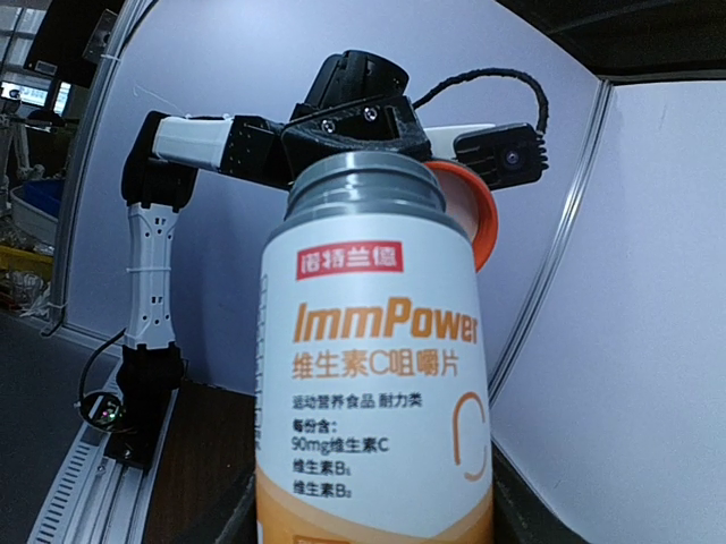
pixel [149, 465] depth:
17 inches
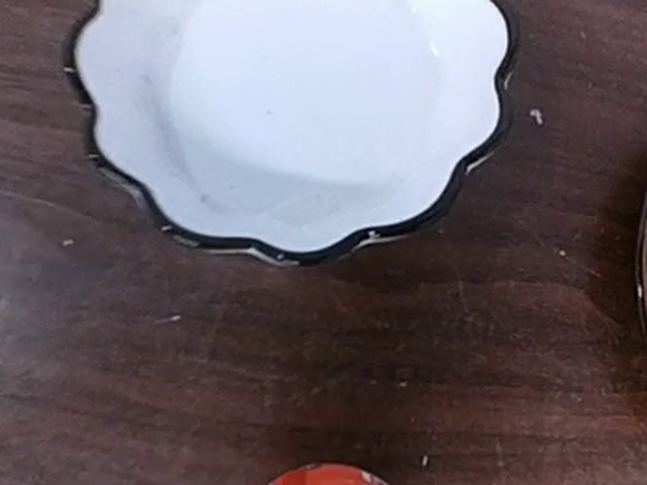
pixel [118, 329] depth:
8 inches
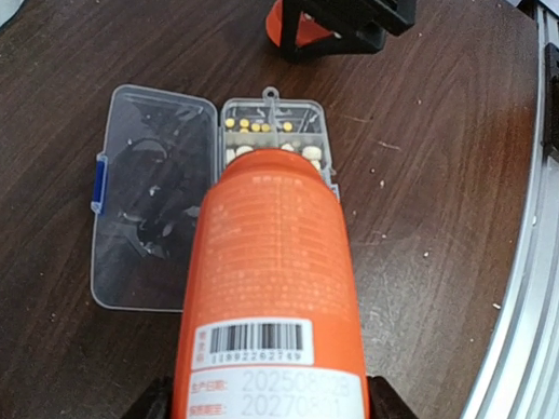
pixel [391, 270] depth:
8 inches
